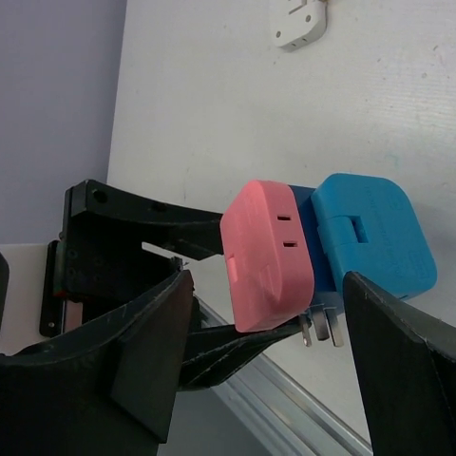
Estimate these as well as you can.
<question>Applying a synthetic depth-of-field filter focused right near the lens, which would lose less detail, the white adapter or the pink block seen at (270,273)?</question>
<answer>The pink block</answer>
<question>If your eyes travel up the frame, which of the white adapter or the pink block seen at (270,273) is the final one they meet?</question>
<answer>The white adapter</answer>
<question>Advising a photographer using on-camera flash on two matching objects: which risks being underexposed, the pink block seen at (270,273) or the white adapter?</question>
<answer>The white adapter</answer>
